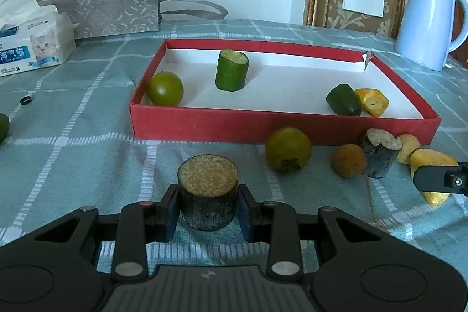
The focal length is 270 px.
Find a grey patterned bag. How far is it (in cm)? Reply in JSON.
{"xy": [108, 4], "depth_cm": 45.3}
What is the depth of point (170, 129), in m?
0.215
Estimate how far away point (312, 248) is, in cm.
13.6
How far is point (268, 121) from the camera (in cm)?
20.7
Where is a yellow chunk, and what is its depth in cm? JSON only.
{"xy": [371, 99], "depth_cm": 24.6}
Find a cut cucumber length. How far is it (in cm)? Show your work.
Pixel: (233, 62)
Endpoints: (228, 91), (235, 51)
Apparent size = √((235 − 228)² + (91 − 51)²) = 41 px
Actual size ≈ 4.6 cm
Depth = focal length × actual size / apparent size = 270 × 4.6 / 41 = 30.3 cm
